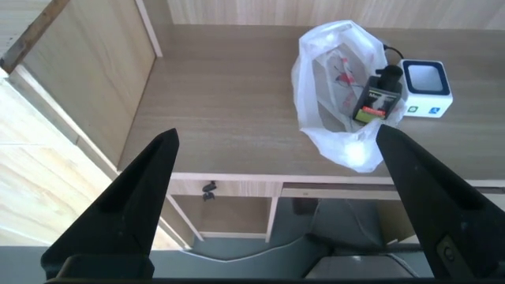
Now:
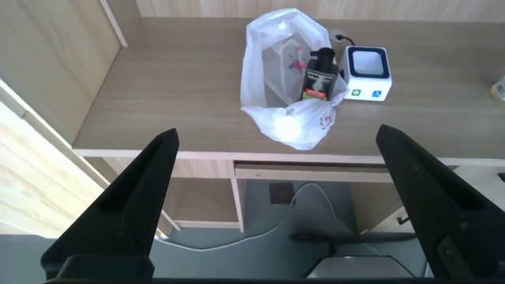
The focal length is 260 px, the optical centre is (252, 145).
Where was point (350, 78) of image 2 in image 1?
[409, 95]
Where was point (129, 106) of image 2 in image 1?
[172, 123]
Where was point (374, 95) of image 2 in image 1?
[431, 111]
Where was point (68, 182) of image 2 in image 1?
hidden
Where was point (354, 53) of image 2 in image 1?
[410, 67]
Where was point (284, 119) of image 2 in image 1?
[356, 145]
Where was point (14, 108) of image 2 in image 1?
[68, 134]
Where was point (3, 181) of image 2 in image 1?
[38, 201]
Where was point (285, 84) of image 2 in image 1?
[334, 99]
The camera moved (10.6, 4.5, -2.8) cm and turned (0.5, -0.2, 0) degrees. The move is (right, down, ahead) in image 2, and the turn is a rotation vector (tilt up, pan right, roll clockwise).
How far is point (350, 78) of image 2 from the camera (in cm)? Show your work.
Same point in image 1: (409, 95)
Lens distortion: small
Corrected for the turn = (409, 95) rotated by (-0.5, 0.2, 0) degrees = (410, 97)
Parallax in x = 410 - 350 = 60 px
Pixels from centre = 410 - 252 = 158 px
Depth = (focal length * move right - pixels from centre * move ahead) / parallax = (260 * 10.6 - 158 * (-2.8)) / 60 = (2756 - (-442.4)) / 60 = 3198.4 / 60 = 53.3 cm
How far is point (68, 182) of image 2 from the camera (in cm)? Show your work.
Same point in image 1: hidden, so can't triangulate
Depth by eye ~ 59.7 cm
